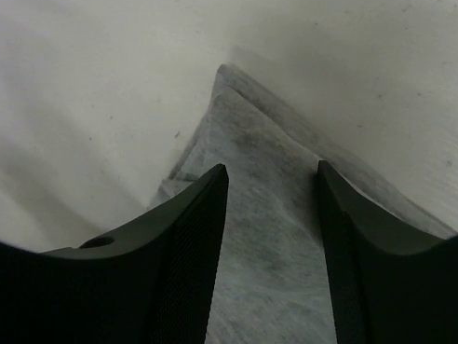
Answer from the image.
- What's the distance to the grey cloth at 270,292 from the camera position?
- 19 cm
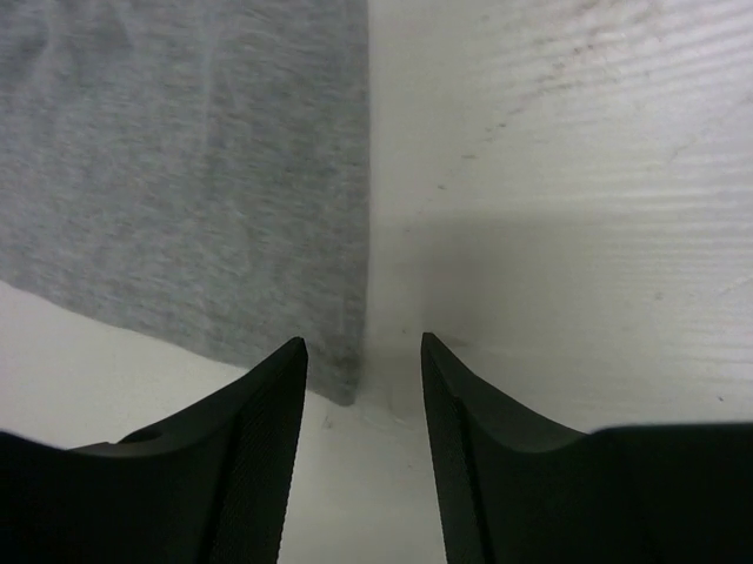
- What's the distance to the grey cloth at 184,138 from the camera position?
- 17 cm
